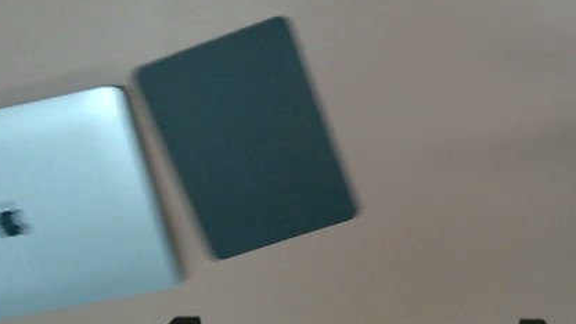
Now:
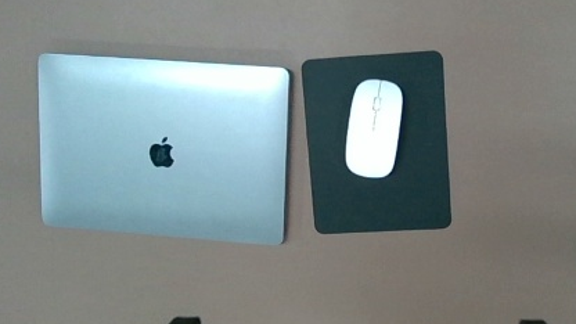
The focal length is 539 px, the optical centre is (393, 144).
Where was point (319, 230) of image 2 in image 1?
[217, 257]
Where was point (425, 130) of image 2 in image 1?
[298, 112]
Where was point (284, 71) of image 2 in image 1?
[113, 89]
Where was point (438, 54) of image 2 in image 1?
[284, 19]
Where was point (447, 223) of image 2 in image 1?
[354, 212]
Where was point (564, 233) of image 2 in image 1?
[493, 186]
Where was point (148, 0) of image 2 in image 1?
out of view
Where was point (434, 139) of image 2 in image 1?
[311, 119]
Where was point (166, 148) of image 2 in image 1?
[8, 215]
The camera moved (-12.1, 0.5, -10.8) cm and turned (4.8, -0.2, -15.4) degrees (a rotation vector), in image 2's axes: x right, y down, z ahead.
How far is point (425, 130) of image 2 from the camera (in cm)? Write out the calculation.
In image 1: (298, 112)
Lens distortion: small
With the camera's turn undone = (298, 112) rotated by (-4.8, 0.2, 15.4) degrees = (306, 133)
Disparity in x = 306 − 425 = -119 px
Pixels from centre = 306 − 393 = -87 px
Depth = (focal length × move right − pixels from centre × move ahead) / disparity = (539 × (-12.1) − (-87) × (-10.8)) / (-119) = (-6521.9 − 939.6) / (-119) = -7461.5 / (-119) = 62.7 cm
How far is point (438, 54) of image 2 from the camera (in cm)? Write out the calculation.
In image 1: (284, 19)
Lens distortion: small
With the camera's turn undone = (284, 19) rotated by (-4.8, 0.2, 15.4) degrees = (318, 42)
Disparity in x = 318 − 438 = -120 px
Pixels from centre = 318 − 393 = -75 px
Depth = (focal length × move right − pixels from centre × move ahead) / disparity = (539 × (-12.1) − (-75) × (-10.8)) / (-120) = (-6521.9 − 810) / (-120) = -7331.9 / (-120) = 61.1 cm
